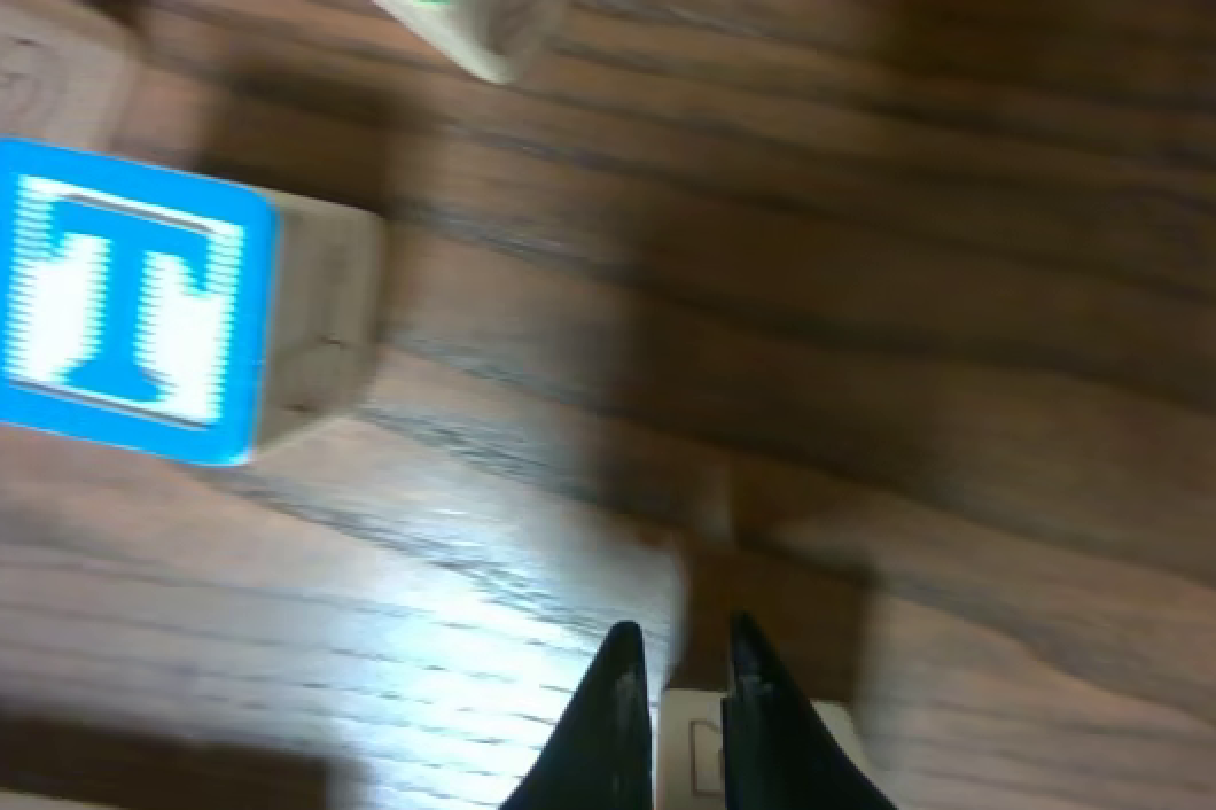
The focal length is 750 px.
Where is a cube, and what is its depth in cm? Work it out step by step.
Pixel: (173, 324)
Edge pixels: (137, 449), (192, 174)
Size in pixels = √((192 - 137)² + (449 - 174)²) = 280 px
Real size ≈ 3.0 cm
Distance from the camera = focal length · real size / size in pixels = 750 · 3.0 / 280 = 8.0 cm
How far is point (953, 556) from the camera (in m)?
0.113
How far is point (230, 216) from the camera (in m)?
0.076
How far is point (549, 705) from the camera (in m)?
0.118
